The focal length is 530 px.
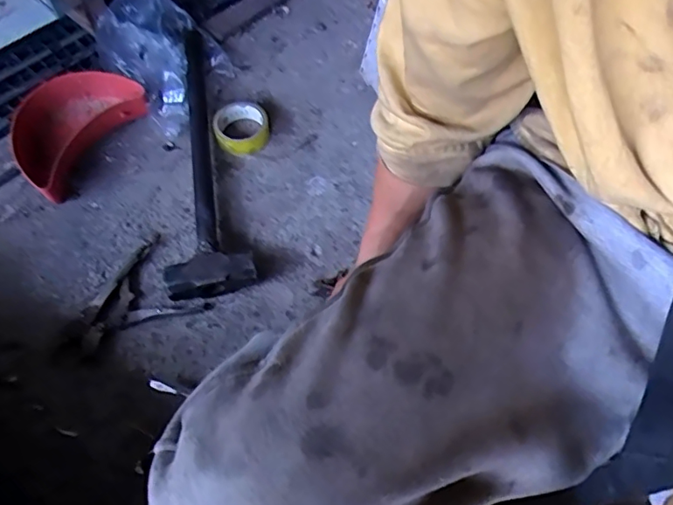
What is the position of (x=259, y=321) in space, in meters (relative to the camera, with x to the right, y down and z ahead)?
(-0.118, 0.106, 0.807)

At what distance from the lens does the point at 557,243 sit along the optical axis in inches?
14.56

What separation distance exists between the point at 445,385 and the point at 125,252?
2.337 ft

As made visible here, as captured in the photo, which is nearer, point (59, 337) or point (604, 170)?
point (604, 170)

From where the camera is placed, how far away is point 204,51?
98.7 cm

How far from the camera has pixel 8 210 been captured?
861 mm

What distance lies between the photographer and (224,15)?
3.380 feet

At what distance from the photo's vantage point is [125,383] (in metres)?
0.77

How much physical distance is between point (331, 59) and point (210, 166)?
0.34 meters

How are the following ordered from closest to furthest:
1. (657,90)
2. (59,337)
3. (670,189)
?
1. (657,90)
2. (670,189)
3. (59,337)

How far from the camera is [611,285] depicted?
1.273ft

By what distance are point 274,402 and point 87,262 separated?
0.70 m

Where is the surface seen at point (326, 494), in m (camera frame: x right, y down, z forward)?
(-0.004, 0.106, 0.232)

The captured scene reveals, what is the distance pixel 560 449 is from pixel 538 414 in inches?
1.60

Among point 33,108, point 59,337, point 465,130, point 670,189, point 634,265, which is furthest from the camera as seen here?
point 33,108

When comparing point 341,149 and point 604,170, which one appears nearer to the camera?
point 604,170

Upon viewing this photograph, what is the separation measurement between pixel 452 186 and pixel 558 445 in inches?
8.22

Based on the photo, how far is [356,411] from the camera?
25.1 centimetres

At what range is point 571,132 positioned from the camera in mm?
313

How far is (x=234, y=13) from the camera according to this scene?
1.04 m

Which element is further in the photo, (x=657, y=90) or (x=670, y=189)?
(x=670, y=189)

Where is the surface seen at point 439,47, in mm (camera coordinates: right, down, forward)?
(65, -129, 334)

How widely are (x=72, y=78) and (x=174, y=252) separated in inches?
13.03
